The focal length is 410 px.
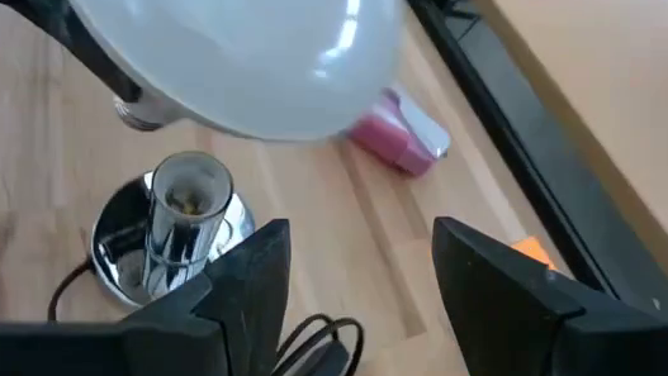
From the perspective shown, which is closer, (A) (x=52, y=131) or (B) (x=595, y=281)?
(A) (x=52, y=131)

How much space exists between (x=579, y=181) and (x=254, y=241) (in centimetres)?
46.0

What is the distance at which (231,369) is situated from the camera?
0.207 feet

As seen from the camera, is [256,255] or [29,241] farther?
[29,241]

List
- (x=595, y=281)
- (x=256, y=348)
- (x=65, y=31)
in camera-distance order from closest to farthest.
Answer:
(x=256, y=348) < (x=65, y=31) < (x=595, y=281)

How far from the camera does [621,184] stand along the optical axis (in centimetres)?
42.4

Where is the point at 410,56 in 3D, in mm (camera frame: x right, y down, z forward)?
(90, -156, 488)

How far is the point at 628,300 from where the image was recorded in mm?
372

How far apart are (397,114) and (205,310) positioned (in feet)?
1.07

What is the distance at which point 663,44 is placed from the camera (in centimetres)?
68.1

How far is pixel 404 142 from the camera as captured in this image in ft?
1.18

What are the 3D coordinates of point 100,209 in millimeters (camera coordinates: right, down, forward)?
(-145, 13, 254)

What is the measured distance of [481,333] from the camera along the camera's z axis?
0.275ft

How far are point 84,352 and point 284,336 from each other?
23.6 cm

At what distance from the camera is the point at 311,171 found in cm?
33.8

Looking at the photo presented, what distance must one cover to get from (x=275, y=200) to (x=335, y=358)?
0.12 m

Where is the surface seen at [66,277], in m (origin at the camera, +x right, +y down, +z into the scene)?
(-0.149, 0.050, 0.228)

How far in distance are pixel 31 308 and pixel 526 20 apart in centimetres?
58.9

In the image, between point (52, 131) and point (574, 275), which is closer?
point (52, 131)

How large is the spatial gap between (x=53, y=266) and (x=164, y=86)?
0.19 metres

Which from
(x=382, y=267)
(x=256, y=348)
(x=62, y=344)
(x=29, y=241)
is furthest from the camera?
(x=382, y=267)

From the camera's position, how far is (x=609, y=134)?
17.77 inches

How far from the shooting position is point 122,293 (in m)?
0.23
